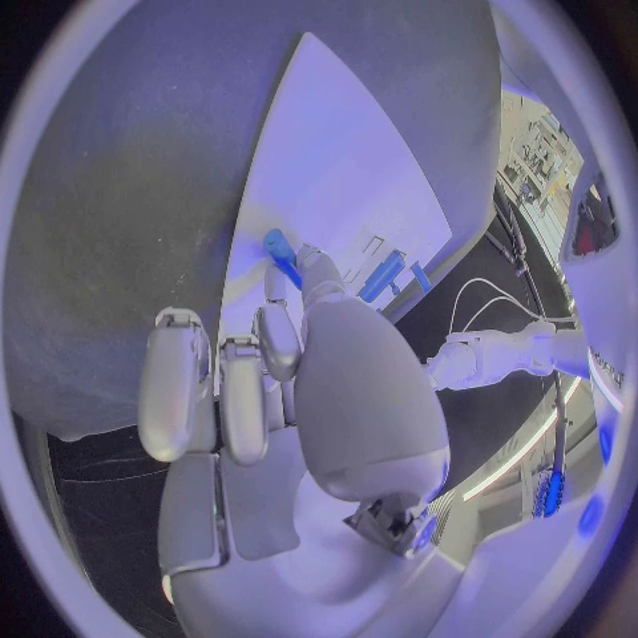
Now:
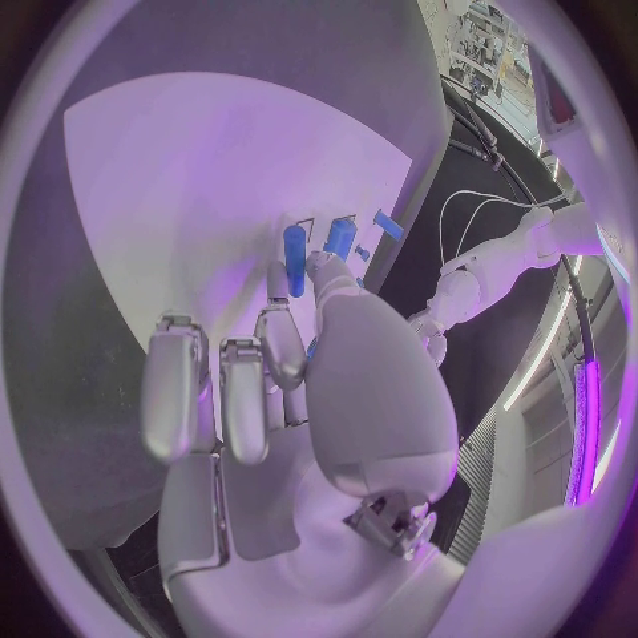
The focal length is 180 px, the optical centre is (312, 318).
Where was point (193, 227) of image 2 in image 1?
[322, 194]
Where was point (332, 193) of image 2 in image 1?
[397, 229]
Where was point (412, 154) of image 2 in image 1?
[454, 229]
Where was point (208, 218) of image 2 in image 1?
[332, 195]
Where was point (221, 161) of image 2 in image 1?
[358, 166]
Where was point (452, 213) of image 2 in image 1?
[469, 295]
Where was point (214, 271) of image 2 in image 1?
[313, 234]
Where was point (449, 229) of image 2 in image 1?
[463, 307]
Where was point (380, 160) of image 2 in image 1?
[433, 223]
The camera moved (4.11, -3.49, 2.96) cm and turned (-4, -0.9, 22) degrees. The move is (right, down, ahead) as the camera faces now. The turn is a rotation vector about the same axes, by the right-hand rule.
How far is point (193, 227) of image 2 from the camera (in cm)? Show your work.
Same point in image 1: (322, 194)
Lens distortion: too large to triangulate
Depth by eye ≈ 7.4 cm
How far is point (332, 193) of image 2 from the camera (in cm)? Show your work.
Same point in image 1: (397, 229)
Lens distortion: too large to triangulate
Depth by eye ≈ 14.4 cm
